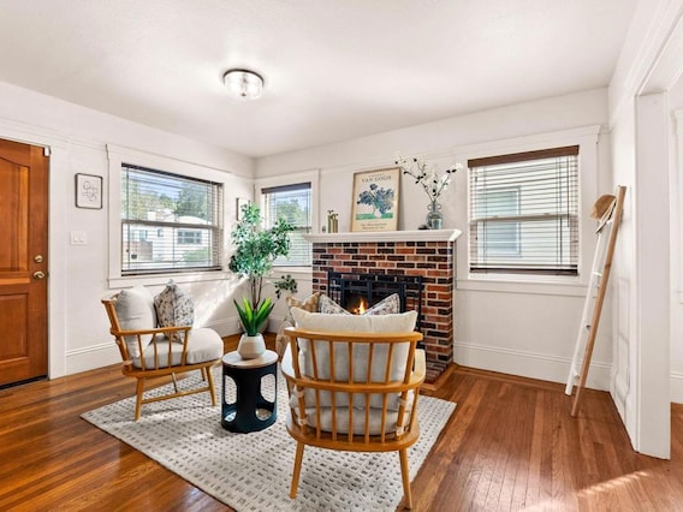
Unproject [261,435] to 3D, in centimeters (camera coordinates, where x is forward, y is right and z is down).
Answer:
(216, -50, 111)

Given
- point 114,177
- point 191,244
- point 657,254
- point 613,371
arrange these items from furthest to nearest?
point 191,244 → point 114,177 → point 613,371 → point 657,254

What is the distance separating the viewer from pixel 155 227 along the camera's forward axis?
3971mm

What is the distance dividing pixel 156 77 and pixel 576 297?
3.91 m

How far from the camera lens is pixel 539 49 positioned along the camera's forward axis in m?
2.44

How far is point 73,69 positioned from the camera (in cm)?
261

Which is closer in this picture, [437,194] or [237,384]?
[237,384]

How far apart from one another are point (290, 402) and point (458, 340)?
238 cm

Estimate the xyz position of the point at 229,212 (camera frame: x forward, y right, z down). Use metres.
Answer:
(4.74, -1.53, -0.60)

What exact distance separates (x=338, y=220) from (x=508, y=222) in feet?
6.22

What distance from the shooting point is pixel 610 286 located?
294 cm

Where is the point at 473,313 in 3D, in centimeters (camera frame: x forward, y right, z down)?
(352, 130, 56)

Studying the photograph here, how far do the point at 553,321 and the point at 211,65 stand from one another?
352cm

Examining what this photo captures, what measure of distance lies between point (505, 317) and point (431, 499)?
2.13m

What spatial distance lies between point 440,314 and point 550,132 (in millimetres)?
1898

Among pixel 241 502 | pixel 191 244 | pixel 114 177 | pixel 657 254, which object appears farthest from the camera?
pixel 191 244

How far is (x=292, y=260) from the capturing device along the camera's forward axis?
16.1ft

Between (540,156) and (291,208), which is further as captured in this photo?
(291,208)

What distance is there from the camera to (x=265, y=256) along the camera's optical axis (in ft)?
15.0

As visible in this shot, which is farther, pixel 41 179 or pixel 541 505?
pixel 41 179

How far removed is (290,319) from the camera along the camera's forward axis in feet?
12.0

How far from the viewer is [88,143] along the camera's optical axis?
3349 mm

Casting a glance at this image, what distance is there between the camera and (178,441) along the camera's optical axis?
2.07 meters
